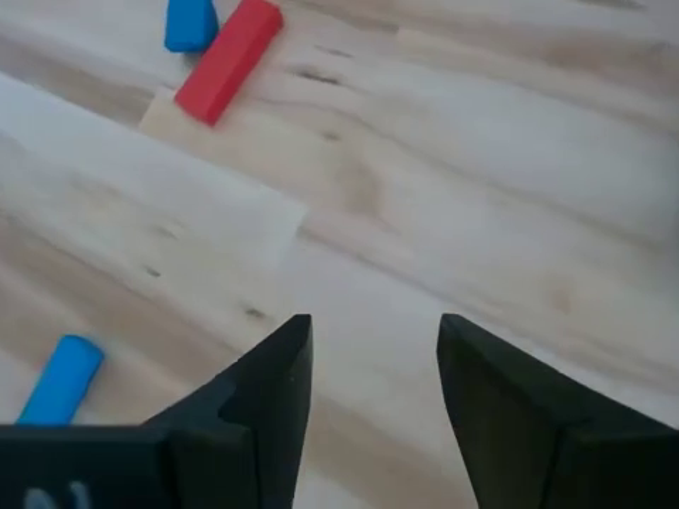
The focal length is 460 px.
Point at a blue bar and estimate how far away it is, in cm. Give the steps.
Position in the image: (78, 358)
Edge pixels: (41, 375), (82, 397)
Size in the image = √((82 - 41)² + (397 - 375)²) = 47 px
True size ≈ 2.9 cm
Depth = focal length × true size / size in the image = 460 × 2.9 / 47 = 28.4 cm
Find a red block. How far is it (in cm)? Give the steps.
Position in the image: (207, 92)
Edge pixels: (211, 45), (250, 72)
Size in the image = √((250 - 211)² + (72 - 45)²) = 47 px
True size ≈ 3.1 cm
Depth = focal length × true size / size in the image = 460 × 3.1 / 47 = 30.3 cm
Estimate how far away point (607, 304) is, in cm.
22.9
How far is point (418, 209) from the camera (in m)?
0.264
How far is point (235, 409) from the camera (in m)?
0.062
